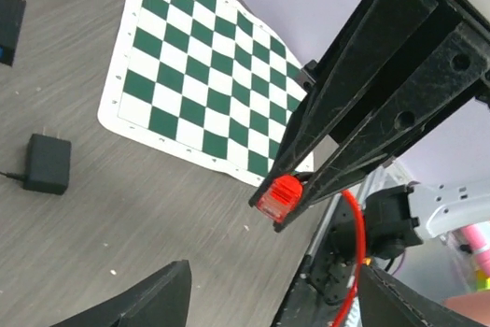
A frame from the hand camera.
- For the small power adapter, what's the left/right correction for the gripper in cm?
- left 21.4 centimetres
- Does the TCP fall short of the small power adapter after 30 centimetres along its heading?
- no
